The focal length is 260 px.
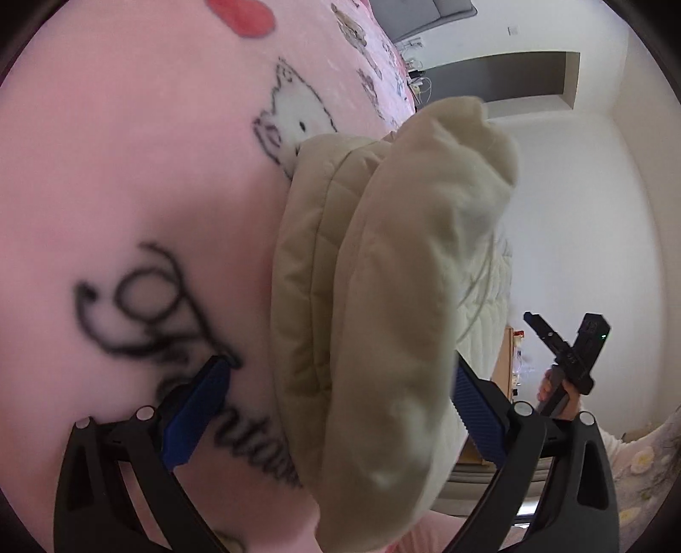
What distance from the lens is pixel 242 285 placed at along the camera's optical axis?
0.125 metres

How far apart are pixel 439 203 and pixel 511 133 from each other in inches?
111.84

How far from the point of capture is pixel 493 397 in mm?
73

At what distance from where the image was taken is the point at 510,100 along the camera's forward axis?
171.0 cm

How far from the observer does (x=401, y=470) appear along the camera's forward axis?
80 mm

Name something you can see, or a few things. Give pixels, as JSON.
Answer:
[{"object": "coat", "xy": [383, 277]}]

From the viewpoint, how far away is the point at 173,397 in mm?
72

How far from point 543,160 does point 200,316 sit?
2.784 meters

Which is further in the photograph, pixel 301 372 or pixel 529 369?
pixel 529 369

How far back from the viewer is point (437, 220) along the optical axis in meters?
0.077

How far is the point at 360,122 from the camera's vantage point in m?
0.297

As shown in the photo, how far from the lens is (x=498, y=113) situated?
180.5 centimetres

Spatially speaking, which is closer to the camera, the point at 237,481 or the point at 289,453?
the point at 237,481

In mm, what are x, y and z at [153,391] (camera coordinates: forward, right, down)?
(77, -70, 40)

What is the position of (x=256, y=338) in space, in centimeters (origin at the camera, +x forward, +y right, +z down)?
(13.1, -4.1, 2.7)

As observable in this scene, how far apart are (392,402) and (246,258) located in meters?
0.096

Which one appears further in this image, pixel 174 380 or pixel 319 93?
pixel 319 93

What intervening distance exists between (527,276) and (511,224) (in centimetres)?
46.3
